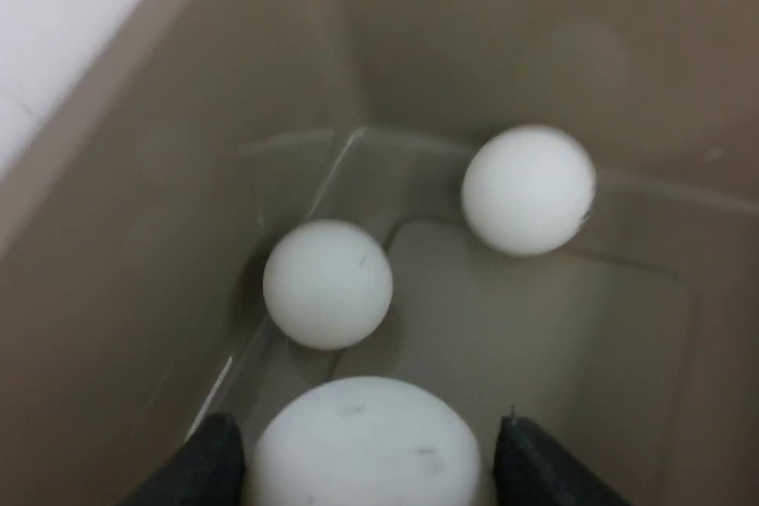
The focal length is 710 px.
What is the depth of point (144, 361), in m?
0.214
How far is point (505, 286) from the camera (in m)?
0.250
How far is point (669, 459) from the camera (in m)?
0.212
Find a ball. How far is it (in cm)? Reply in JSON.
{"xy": [370, 488], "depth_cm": 9.4}
